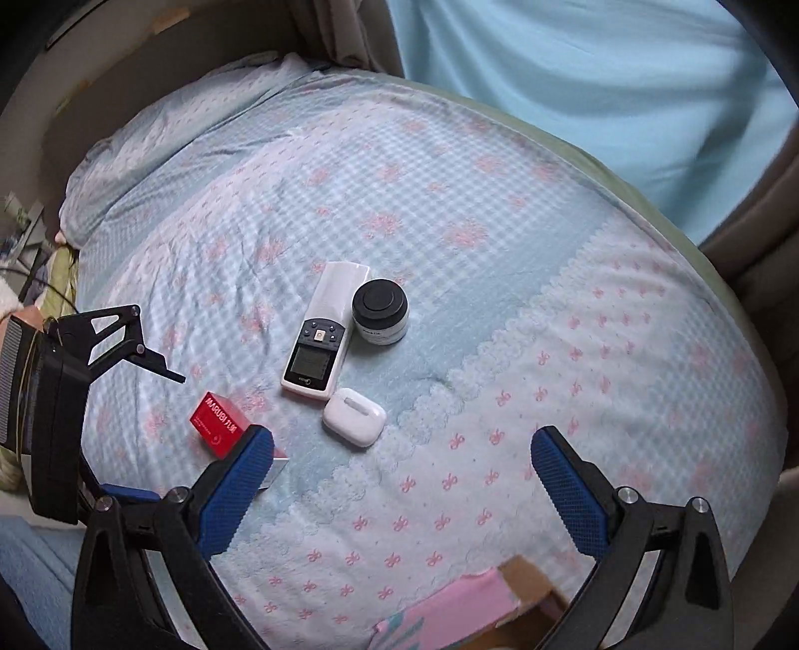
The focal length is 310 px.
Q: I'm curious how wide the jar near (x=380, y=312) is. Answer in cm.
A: 5.2 cm
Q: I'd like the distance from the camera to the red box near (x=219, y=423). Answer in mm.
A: 254 mm
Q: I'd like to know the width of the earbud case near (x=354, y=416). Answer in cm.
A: 5.7 cm
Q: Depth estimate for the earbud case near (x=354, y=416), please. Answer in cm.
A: 27.2 cm
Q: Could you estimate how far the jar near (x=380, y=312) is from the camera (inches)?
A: 10.9 in
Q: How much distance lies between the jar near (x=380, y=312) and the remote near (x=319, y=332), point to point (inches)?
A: 2.9 in
